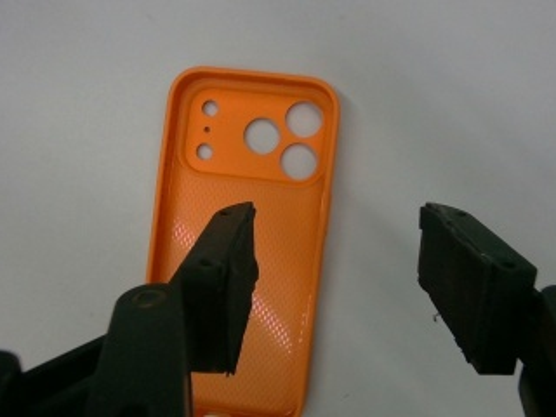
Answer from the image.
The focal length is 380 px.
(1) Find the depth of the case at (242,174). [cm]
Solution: 17.3 centimetres
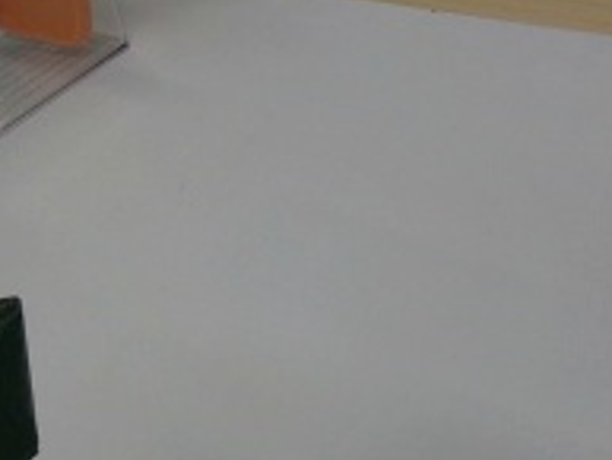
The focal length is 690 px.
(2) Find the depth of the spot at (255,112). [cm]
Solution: 34.3 centimetres
